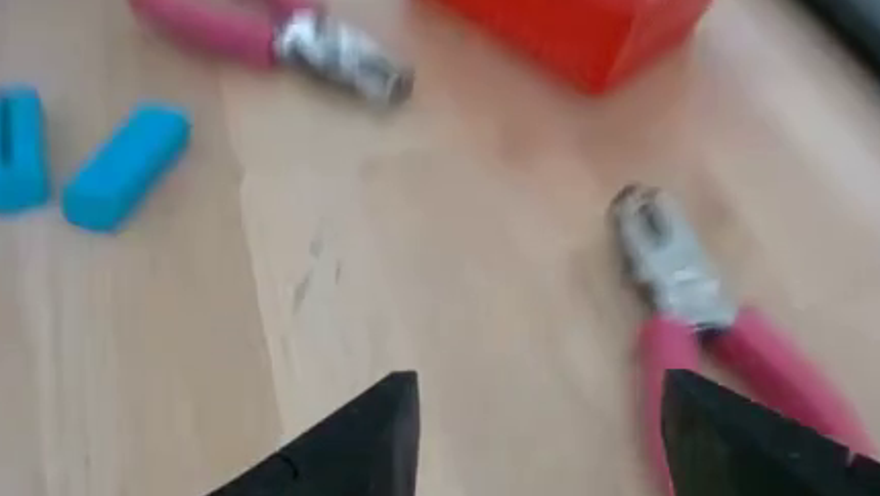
Which side of centre would the blue block at (134, 158) appear on in a copy of this photo wrongly mirrored left-to-right once, right or left?
=> right
To nudge the blue block at (134, 158) with the gripper, which way should the gripper head, left or right, from the camera's view?
=> left
